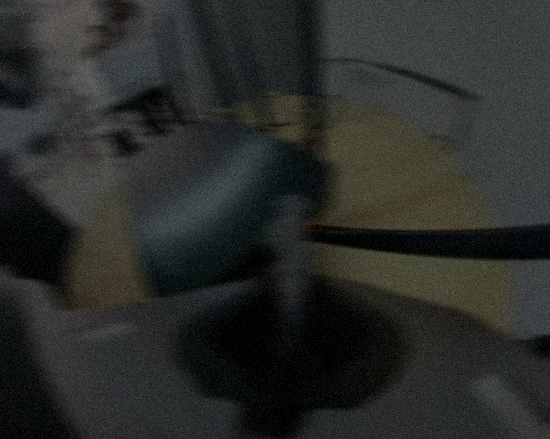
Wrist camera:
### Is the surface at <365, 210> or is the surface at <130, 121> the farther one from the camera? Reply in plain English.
The surface at <130, 121> is deeper.

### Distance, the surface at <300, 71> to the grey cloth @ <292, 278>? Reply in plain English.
It comes to 28.3 in.

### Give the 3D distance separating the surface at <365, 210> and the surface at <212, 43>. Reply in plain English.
Straight line: 11.8 in.

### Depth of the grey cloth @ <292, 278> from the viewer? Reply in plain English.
Close to 3.9 in.

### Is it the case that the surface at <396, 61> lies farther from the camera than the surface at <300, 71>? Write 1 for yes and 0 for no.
0

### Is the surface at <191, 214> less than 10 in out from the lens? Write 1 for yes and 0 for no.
1

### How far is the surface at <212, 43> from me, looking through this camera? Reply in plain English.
Roughly 7.0 in from the viewpoint.

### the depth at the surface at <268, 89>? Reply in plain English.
Roughly 19.7 in.

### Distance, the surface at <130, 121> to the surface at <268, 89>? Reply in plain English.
Looks like 132.3 in.

